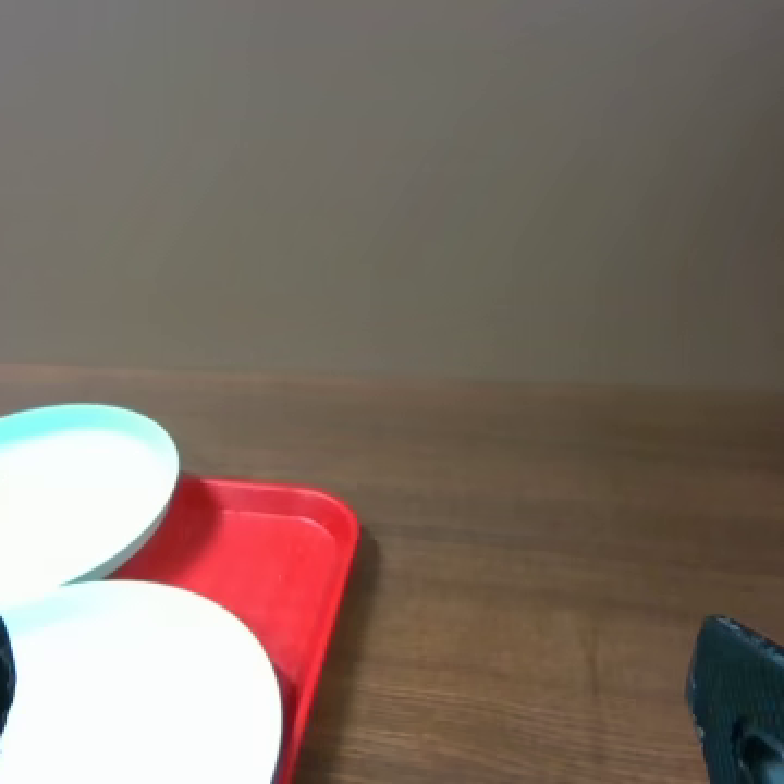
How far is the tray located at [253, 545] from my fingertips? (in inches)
I'd put it at 12.9 in.
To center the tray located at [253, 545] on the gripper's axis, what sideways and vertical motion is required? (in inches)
The gripper should go 2.3 in left and 7.2 in down.
